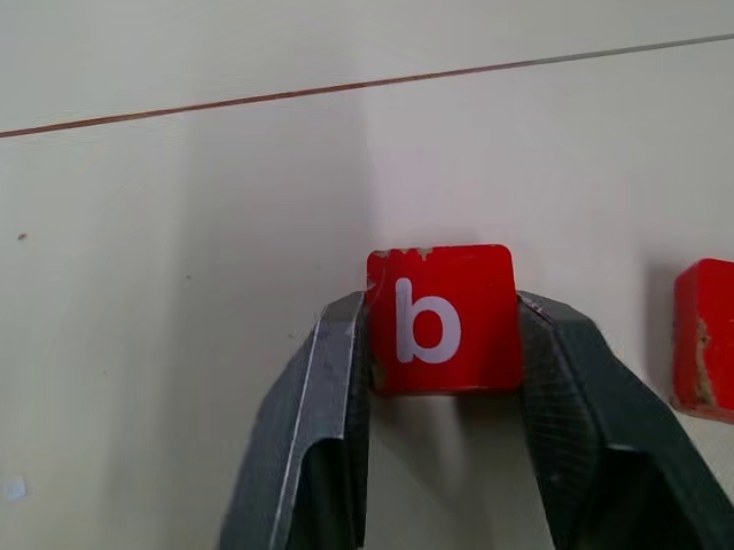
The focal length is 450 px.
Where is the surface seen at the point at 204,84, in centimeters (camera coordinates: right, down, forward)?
(-4.7, -5.7, 13.6)

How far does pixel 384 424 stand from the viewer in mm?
95

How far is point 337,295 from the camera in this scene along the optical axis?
0.344 feet

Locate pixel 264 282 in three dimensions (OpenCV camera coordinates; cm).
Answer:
(-2.3, 0.2, 10.9)

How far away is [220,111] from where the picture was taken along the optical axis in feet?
0.431

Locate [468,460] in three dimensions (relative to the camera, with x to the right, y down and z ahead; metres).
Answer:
(0.022, 0.038, 0.092)

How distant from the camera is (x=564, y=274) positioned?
103 millimetres

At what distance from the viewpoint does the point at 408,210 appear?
0.371 feet

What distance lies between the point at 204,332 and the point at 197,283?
13 mm

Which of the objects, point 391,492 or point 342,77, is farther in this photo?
point 342,77

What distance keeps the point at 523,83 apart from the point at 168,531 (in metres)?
0.144

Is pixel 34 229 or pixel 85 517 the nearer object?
pixel 85 517

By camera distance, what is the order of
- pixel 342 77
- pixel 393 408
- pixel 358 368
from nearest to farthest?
pixel 358 368, pixel 393 408, pixel 342 77

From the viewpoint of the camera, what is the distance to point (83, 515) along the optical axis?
93 mm

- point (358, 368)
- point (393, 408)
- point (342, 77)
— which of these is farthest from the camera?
point (342, 77)

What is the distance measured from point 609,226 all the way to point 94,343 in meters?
0.127

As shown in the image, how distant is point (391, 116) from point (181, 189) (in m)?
0.061

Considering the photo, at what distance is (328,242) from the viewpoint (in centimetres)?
11.1

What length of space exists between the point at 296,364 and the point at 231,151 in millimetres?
75

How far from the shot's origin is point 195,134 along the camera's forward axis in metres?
0.128

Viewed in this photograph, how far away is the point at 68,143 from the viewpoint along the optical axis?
0.424 ft

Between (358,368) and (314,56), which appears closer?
(358,368)

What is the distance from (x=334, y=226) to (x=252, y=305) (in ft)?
0.091
